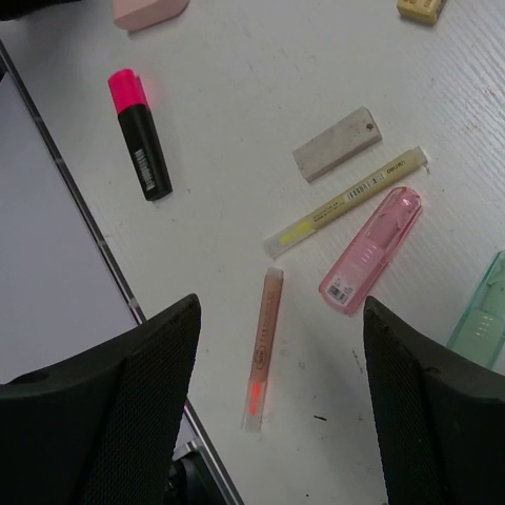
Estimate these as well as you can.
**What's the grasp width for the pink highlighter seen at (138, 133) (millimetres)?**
~27 millimetres

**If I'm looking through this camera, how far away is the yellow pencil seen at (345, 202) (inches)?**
~10.0 inches

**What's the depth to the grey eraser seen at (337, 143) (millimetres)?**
~252 millimetres

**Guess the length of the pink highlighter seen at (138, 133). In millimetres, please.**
~107 millimetres

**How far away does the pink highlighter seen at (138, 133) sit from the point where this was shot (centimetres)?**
~32.1 centimetres

